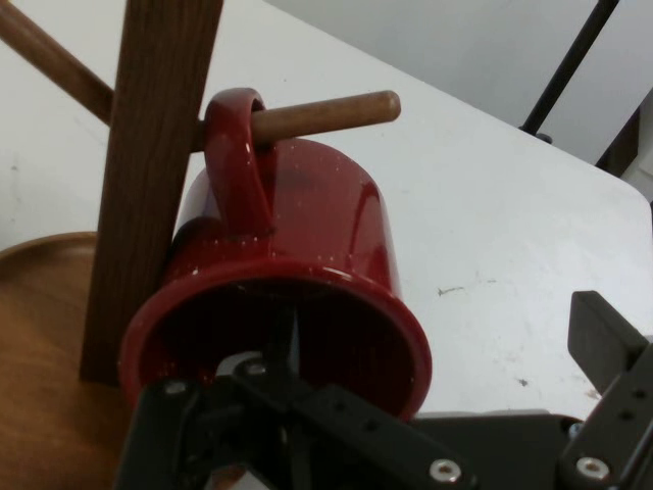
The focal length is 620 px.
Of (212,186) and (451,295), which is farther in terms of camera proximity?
(451,295)

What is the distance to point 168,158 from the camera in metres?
0.187

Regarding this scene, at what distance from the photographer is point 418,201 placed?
0.456 m

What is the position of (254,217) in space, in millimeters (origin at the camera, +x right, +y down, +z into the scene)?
(-22, -8, 190)

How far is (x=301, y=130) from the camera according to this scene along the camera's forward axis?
187 mm

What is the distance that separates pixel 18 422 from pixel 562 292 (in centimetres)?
34.2

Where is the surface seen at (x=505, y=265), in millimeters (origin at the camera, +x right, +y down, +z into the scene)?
(125, 15, 433)

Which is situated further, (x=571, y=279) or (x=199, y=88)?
(x=571, y=279)

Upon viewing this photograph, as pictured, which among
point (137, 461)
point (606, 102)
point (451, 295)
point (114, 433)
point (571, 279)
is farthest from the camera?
point (606, 102)

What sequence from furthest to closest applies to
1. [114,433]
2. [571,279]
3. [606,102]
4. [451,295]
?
[606,102] → [571,279] → [451,295] → [114,433]

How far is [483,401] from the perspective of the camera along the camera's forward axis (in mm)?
338

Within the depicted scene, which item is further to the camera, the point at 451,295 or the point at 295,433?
the point at 451,295

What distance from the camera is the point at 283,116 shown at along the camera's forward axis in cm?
18.6

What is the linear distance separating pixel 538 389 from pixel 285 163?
0.224 metres

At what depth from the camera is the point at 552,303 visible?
0.418 meters

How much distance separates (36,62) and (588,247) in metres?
0.423

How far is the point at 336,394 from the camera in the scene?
119 mm

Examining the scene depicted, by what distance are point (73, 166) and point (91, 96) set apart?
199mm

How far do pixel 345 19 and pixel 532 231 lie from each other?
1.792 feet

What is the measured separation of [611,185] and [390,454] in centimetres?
54.2

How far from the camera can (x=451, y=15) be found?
0.869m

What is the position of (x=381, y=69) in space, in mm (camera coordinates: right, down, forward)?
(52, -167, 594)

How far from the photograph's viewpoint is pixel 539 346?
1.259 feet
